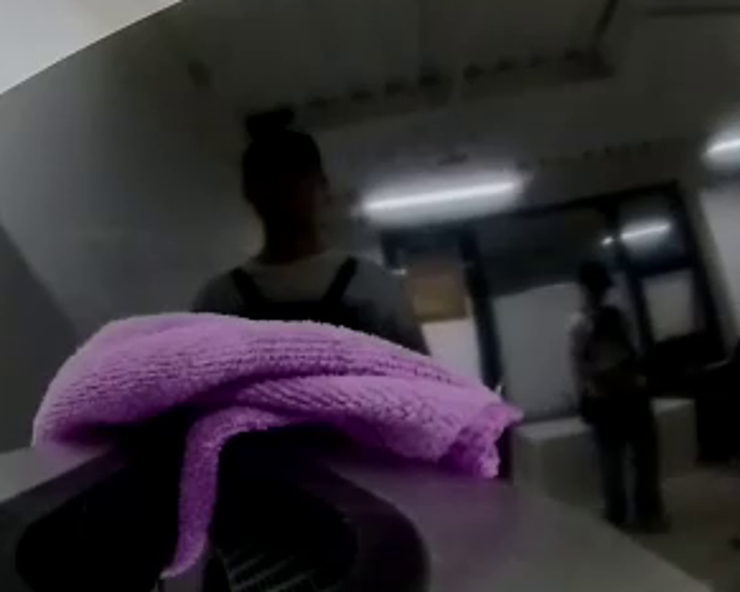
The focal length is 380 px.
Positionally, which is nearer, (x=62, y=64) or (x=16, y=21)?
(x=62, y=64)

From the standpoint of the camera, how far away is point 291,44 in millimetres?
316

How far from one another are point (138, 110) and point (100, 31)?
43.49 inches

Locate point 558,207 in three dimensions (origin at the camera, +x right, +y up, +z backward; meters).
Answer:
(0.131, 0.055, -0.273)

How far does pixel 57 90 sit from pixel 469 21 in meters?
0.503

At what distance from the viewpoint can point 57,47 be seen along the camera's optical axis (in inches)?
26.96

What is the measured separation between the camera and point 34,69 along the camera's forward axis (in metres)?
0.606

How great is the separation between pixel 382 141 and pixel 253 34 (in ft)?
0.623

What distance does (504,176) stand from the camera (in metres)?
0.280

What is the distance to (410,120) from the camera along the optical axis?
0.960 feet

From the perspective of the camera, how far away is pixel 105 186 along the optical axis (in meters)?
0.303

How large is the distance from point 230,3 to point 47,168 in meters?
0.298

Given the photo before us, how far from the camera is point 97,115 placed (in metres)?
0.321

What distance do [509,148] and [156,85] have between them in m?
0.345

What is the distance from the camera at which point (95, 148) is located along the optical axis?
1.026 ft

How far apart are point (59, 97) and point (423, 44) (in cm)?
44.5

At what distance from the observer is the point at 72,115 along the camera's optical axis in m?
0.326

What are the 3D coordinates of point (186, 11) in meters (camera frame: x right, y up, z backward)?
(-0.190, 0.339, -0.340)

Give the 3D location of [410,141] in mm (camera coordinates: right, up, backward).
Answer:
(36, 114, -290)
